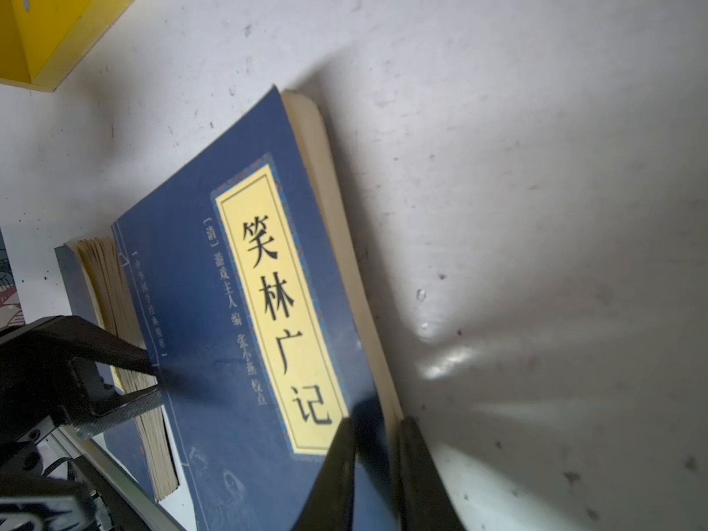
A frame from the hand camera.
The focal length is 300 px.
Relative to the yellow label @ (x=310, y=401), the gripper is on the right.
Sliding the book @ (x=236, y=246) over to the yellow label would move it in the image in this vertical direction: down.
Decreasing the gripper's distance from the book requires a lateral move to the left.
